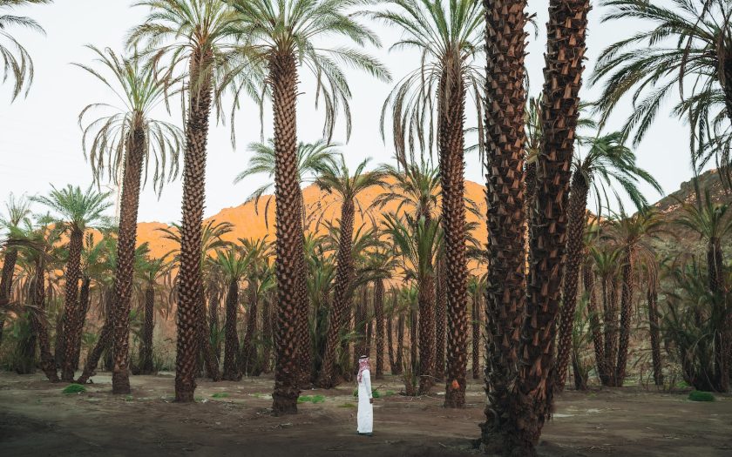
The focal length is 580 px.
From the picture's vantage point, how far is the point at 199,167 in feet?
63.0

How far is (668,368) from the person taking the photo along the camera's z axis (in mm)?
39719

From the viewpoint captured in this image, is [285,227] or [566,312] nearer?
[285,227]

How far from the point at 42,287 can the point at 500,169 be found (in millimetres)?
24002

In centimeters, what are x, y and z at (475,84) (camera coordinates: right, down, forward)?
(321, -422, 1703)

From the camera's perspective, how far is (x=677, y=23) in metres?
16.5

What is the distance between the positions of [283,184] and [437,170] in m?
12.4

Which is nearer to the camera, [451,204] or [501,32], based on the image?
[501,32]

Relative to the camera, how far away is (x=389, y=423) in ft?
49.5

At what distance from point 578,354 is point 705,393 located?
18.5 feet

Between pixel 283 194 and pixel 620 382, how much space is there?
20603 millimetres

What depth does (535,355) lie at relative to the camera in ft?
28.0

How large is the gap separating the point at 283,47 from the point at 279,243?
5.93m

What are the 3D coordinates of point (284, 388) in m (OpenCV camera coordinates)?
(-2.29, 4.50, 16.30)

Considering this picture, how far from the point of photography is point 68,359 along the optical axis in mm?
26125

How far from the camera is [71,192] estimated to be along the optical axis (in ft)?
91.1

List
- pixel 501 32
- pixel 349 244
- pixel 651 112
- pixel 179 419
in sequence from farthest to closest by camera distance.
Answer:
1. pixel 349 244
2. pixel 651 112
3. pixel 179 419
4. pixel 501 32

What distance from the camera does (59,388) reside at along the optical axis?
2364cm

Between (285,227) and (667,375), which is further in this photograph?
(667,375)

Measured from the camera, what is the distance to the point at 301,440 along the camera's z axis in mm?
11469

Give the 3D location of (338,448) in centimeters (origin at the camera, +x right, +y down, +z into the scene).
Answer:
(-49, 396, 1043)

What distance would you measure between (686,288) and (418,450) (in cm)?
1802

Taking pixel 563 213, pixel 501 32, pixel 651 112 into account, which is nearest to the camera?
pixel 563 213
